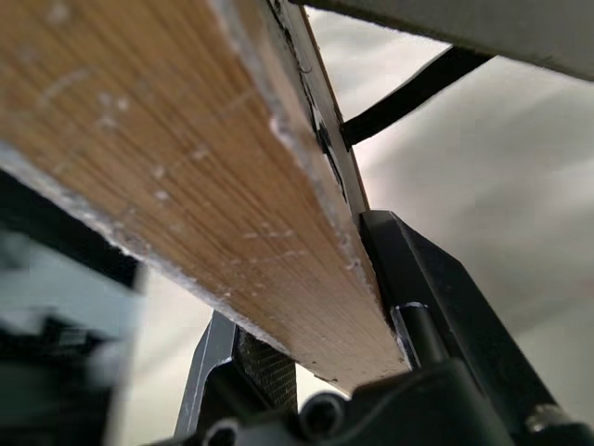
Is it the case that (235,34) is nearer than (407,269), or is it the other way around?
(235,34)

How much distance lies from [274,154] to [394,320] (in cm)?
3.5

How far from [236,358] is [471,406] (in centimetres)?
3.9

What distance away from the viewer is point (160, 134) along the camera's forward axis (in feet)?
0.171

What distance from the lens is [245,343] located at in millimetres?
72

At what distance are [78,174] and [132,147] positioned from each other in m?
0.010

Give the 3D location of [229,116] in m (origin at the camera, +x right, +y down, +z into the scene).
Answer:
(-0.009, -0.015, 0.052)

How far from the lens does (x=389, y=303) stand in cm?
6.4

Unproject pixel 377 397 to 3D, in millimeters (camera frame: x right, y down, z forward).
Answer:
(13, 26, 54)

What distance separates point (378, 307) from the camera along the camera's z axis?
6.8cm

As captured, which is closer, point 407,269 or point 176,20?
point 176,20

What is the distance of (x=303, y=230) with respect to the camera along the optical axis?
6.6 centimetres

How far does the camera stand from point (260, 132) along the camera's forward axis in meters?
0.053

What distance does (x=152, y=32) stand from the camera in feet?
0.137

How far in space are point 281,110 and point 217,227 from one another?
2.3 cm

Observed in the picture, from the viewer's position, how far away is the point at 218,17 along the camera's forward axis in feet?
0.136

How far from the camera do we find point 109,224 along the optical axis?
0.061 metres

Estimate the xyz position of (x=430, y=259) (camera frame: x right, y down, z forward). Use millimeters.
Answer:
(25, 7, 67)

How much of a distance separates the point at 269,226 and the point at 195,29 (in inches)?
1.30
